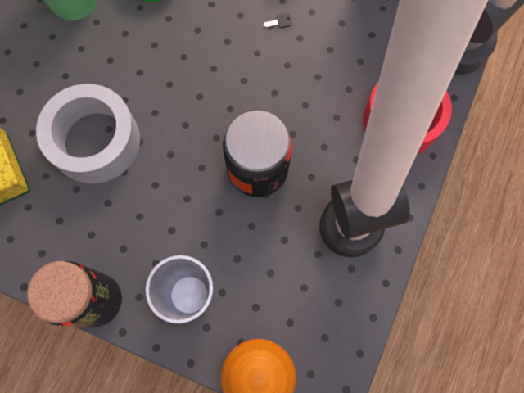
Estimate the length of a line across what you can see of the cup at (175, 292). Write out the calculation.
Physical size ≈ 6.7 cm
Opposite edges: (155, 313), (203, 265)
Apparent size = √((203 - 155)² + (313 - 265)²) = 68 px
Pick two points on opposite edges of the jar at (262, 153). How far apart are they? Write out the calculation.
Physical size ≈ 7.1 cm
Opposite edges: (223, 153), (291, 153)
Apparent size = 291 - 223 = 68 px
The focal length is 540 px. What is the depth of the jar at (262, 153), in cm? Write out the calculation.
Depth = focal length · physical size / apparent size = 540 · 7.1 / 68 = 56.4 cm
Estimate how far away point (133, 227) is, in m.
0.646
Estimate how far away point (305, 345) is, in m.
0.612
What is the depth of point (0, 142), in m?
0.630
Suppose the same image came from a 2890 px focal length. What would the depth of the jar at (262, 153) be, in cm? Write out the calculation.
Depth = focal length · physical size / apparent size = 2890 · 7.1 / 68 = 301.8 cm
